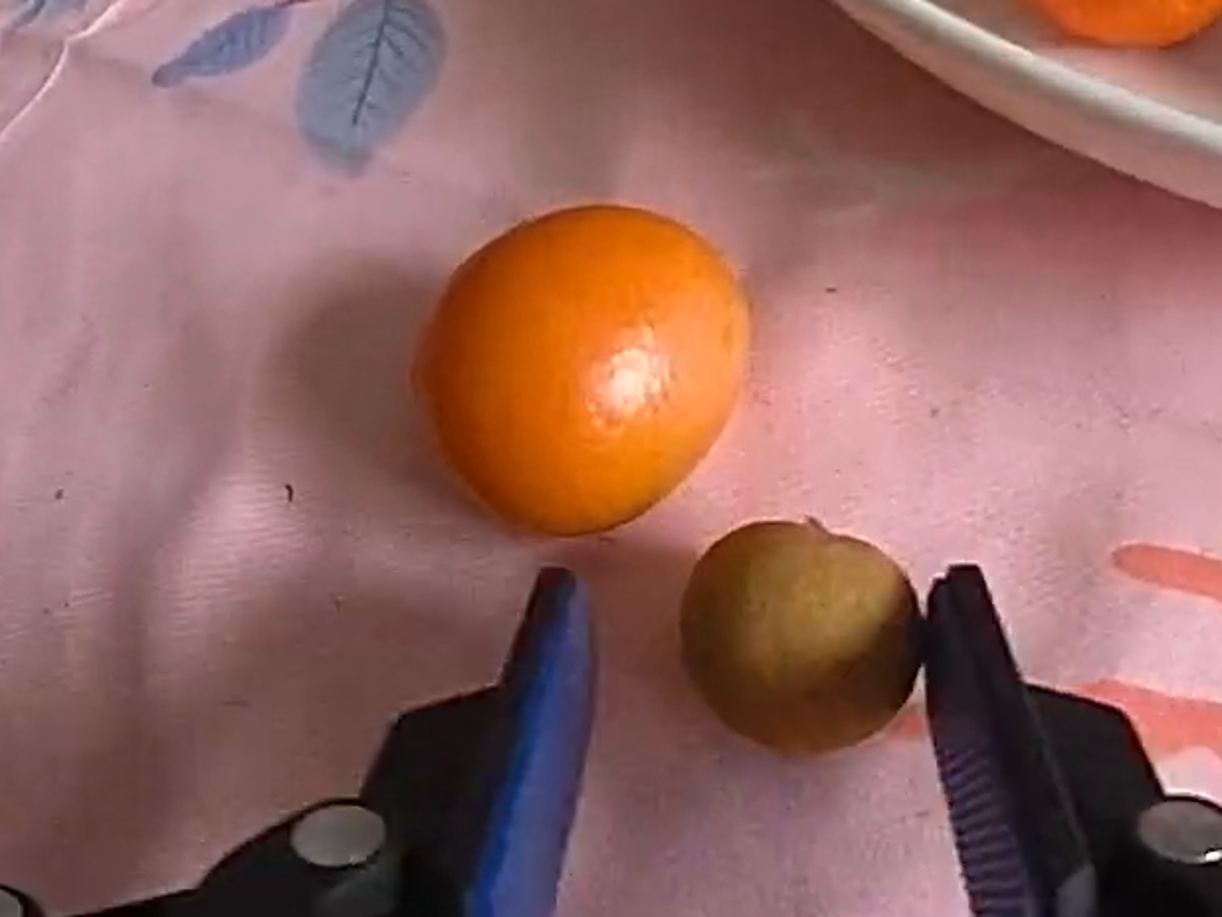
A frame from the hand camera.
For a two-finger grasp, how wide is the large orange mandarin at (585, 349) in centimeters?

3.9 cm

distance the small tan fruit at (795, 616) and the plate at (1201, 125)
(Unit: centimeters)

6.7 cm

